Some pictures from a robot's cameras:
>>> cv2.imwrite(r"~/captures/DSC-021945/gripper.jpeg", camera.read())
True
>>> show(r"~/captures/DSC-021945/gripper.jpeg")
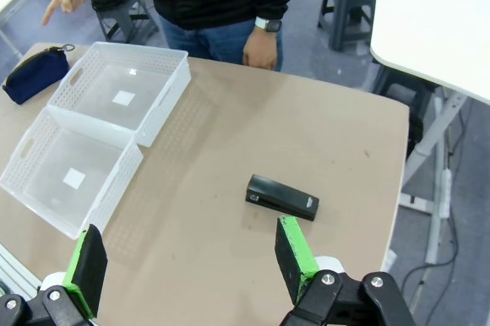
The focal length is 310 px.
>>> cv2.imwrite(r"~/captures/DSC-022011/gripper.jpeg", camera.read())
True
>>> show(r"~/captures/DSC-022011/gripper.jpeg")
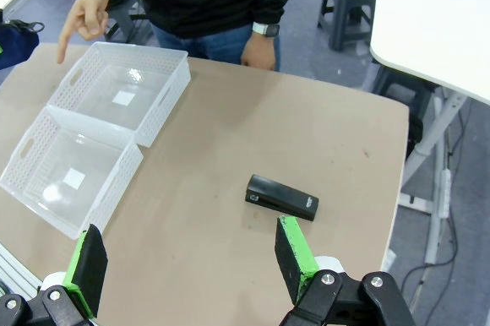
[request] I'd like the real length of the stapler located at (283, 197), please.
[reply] 11 cm
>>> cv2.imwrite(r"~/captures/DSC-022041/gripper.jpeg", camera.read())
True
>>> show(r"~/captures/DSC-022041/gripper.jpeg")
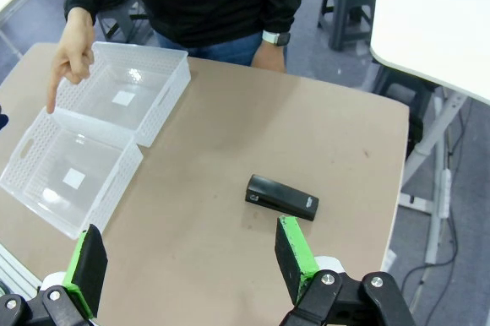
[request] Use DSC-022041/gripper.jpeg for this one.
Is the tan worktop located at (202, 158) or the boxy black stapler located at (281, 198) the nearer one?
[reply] the boxy black stapler
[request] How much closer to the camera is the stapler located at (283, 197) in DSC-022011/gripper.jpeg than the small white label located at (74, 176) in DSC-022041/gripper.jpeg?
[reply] 15 cm
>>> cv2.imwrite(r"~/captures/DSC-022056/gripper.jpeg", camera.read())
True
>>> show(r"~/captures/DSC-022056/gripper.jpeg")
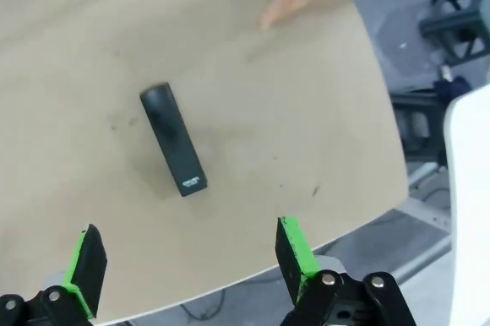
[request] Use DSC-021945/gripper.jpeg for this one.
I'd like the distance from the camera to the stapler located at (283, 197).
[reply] 45 cm
